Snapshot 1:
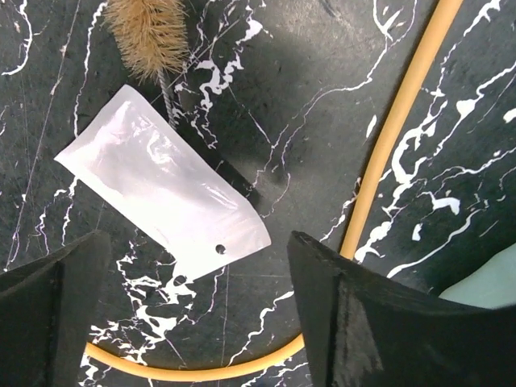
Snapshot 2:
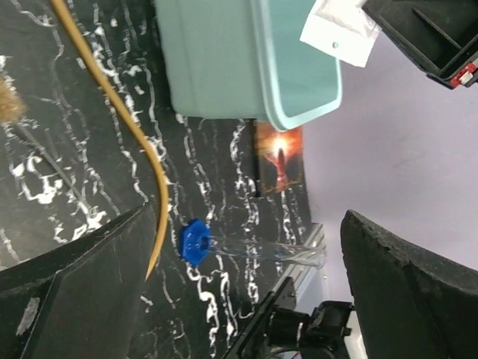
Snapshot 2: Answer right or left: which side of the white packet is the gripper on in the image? left
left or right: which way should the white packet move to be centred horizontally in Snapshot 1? right
